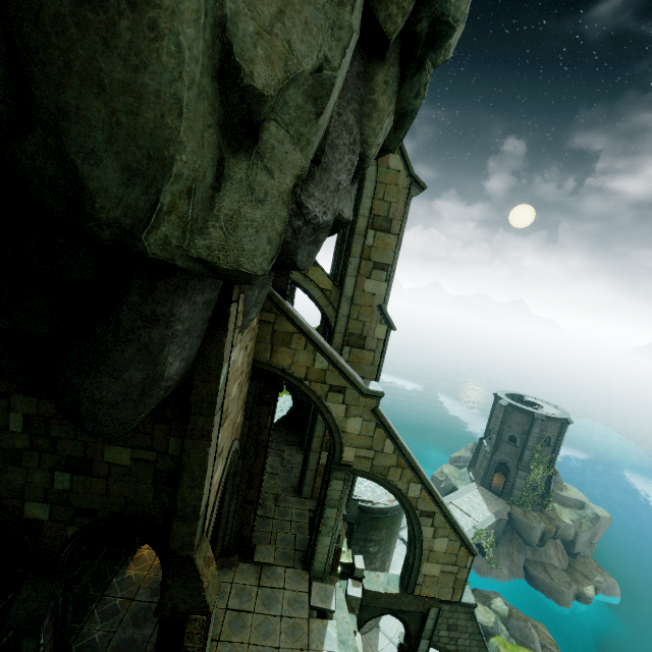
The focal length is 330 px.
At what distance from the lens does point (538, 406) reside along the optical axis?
33875mm

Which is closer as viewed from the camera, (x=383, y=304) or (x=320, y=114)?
(x=320, y=114)

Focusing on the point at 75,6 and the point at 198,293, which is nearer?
the point at 75,6

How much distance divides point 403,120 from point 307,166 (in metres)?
3.97

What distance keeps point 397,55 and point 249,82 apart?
484cm

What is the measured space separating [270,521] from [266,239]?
1366cm

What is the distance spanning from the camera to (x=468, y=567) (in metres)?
12.5

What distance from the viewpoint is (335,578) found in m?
12.6

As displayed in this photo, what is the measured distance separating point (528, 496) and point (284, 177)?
39964 mm

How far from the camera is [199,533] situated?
747 centimetres

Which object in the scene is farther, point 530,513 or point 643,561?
point 643,561

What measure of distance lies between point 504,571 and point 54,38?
139 ft

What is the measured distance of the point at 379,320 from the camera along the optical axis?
15.1m

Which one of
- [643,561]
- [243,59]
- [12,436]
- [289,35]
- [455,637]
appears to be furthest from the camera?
[643,561]

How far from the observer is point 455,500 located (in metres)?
31.9

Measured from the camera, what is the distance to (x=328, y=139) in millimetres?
6613

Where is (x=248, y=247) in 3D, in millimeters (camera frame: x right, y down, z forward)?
(-1232, -1248, 5152)

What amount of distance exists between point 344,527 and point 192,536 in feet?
35.5

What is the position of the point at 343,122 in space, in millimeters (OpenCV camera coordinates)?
(371, -4230, 6785)

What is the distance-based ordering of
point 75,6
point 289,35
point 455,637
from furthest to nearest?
point 455,637 → point 289,35 → point 75,6

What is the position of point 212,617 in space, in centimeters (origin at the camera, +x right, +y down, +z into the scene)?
(-270, 695, 776)

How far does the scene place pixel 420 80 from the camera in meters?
7.67

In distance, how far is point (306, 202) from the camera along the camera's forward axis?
650 cm
